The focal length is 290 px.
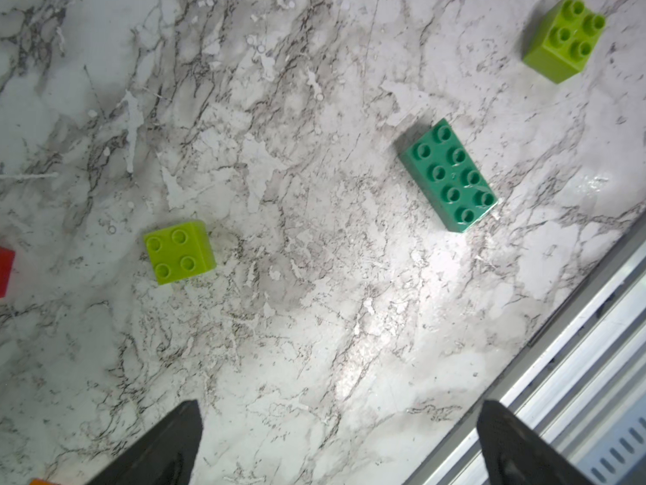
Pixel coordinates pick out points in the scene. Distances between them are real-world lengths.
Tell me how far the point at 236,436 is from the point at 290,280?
0.117 metres

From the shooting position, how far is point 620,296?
207 millimetres

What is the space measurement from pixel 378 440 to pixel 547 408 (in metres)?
0.134

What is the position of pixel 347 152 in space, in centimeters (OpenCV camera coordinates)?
(1.7, -5.6, 19.6)

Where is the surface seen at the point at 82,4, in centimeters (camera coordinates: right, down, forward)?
(-14.5, -13.4, 18.4)

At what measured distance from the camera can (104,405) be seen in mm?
207

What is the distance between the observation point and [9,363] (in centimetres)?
20.3

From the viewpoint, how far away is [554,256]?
20.4 cm

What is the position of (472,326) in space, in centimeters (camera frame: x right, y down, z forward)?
(11.1, 5.8, 20.7)

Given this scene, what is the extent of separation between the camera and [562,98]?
7.67 inches

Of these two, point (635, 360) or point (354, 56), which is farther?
point (635, 360)

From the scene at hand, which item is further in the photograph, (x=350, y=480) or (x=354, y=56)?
(x=350, y=480)

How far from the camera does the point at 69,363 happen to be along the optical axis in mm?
204

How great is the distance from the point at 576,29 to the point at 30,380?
415 mm

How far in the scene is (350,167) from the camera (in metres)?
0.197

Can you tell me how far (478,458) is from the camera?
0.708 feet

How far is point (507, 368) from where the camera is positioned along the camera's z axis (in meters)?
0.211

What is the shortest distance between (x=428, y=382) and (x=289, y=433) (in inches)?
4.32

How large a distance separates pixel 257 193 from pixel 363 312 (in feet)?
0.352

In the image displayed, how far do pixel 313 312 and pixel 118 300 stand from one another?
0.133m
